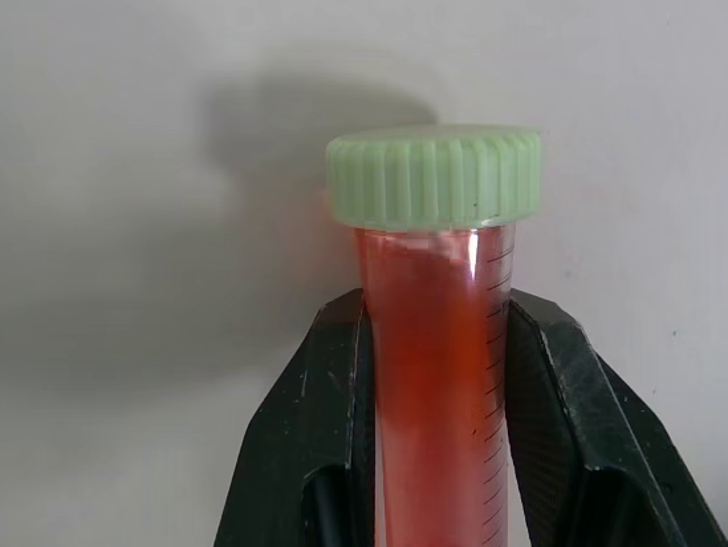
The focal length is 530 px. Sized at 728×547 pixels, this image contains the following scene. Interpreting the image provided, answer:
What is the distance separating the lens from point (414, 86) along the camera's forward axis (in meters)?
0.100

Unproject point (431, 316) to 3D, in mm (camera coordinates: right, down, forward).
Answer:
(11, 7, 83)

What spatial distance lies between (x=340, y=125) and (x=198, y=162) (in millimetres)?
27

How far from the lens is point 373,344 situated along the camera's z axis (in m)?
0.089

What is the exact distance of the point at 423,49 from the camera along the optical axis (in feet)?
0.324

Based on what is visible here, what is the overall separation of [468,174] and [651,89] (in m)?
0.070

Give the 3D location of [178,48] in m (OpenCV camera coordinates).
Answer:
(-0.031, -0.038, 0.089)

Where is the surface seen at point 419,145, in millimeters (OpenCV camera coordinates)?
(8, -18, 73)

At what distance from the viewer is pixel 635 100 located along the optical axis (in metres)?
0.113

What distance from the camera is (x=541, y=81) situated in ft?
0.349

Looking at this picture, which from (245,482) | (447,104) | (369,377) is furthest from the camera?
(447,104)

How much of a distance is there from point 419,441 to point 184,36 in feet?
0.263

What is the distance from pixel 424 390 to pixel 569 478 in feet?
0.100

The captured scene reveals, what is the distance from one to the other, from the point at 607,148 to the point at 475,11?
43mm

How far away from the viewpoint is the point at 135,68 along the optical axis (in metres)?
0.088

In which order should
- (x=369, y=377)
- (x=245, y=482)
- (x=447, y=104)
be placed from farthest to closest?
(x=447, y=104)
(x=369, y=377)
(x=245, y=482)

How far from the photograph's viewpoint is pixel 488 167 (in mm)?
74

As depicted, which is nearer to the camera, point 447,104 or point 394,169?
point 394,169

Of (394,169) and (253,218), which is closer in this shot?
(394,169)

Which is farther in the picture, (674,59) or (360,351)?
(674,59)

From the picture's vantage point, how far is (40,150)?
8.9 centimetres

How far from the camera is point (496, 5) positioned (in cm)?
10.0
